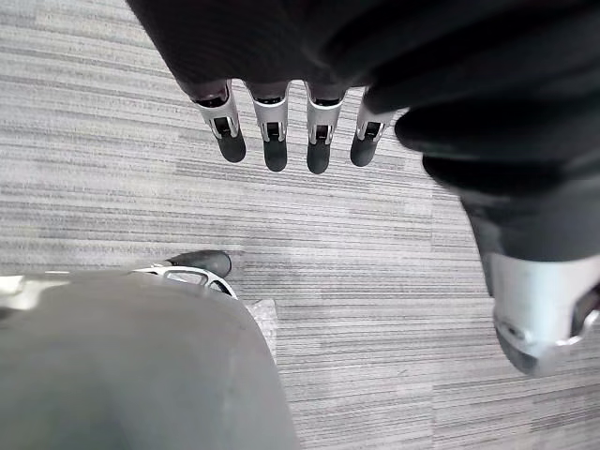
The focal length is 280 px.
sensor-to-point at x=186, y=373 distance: 12.3 cm.
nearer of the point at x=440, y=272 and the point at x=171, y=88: The point at x=171, y=88.
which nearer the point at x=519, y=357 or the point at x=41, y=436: The point at x=41, y=436.
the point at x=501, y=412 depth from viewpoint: 74.6 cm.
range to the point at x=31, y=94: 50.4 cm.
